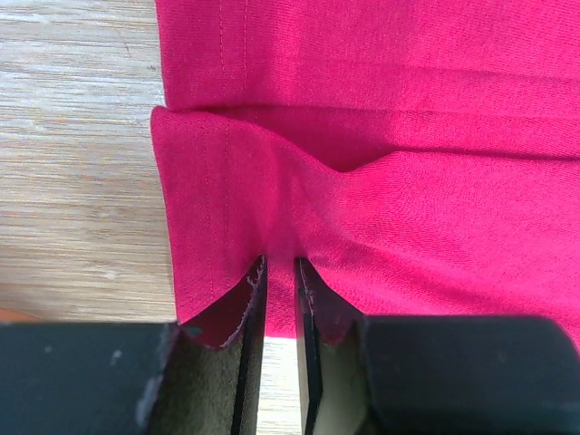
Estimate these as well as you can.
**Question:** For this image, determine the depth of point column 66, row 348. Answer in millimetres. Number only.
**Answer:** 32

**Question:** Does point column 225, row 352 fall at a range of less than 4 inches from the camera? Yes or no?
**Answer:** Yes.

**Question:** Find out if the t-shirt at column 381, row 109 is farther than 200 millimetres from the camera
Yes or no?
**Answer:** No.

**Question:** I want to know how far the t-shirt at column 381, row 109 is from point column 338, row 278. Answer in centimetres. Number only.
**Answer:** 7.3

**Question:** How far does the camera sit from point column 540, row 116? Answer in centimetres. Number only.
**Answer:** 12.0

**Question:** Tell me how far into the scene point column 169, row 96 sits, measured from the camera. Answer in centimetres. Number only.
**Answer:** 11.5

